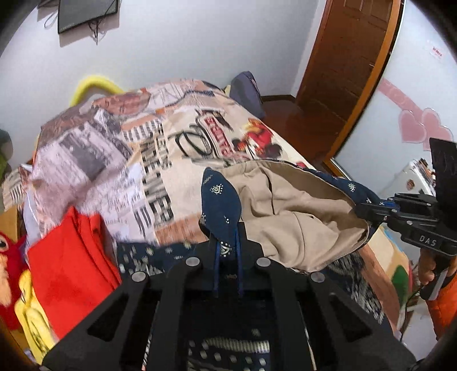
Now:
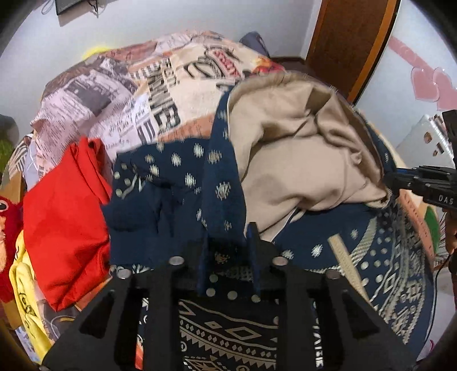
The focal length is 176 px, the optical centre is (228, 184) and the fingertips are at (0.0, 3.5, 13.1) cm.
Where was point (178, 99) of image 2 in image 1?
[170, 189]
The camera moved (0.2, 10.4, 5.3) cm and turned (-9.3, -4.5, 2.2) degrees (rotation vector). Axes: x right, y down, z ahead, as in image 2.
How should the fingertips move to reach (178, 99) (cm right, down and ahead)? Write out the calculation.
Match in image 1: (170, 189)
Lens distortion: too large to triangulate
Estimated depth: about 25.8 cm
Right of the camera: about -8.4 cm
Down from the camera: about -14.2 cm
Offset = (right, down, depth) - fingertips = (-8.4, -14.2, 25.8) - (0.0, 3.5, 13.1) = (-8.4, -17.7, 12.7) cm
Would closing now pinch that exact spot? no
